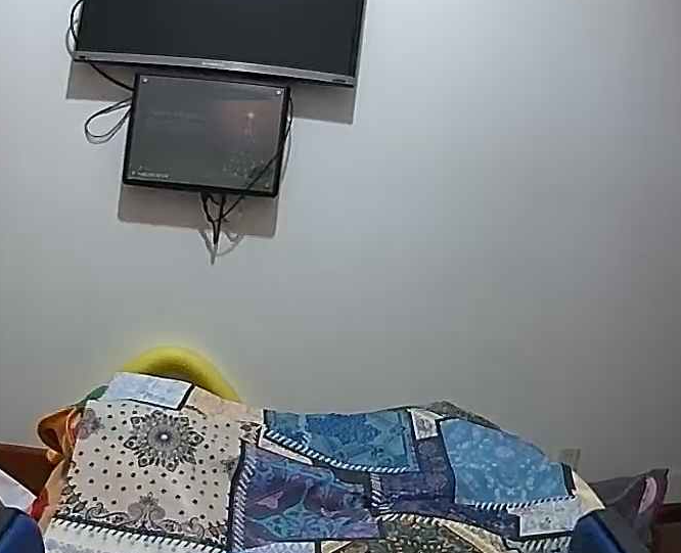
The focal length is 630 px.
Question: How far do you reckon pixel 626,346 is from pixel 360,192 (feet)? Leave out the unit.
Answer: 3.3

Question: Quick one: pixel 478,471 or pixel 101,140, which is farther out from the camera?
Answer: pixel 101,140

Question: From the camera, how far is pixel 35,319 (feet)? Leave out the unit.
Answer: 5.2

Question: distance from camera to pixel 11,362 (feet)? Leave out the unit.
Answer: 5.2

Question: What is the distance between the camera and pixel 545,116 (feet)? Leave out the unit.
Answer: 5.8

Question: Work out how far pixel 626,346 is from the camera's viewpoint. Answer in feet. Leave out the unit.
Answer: 6.2

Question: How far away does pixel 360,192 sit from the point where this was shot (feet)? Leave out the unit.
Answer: 5.6

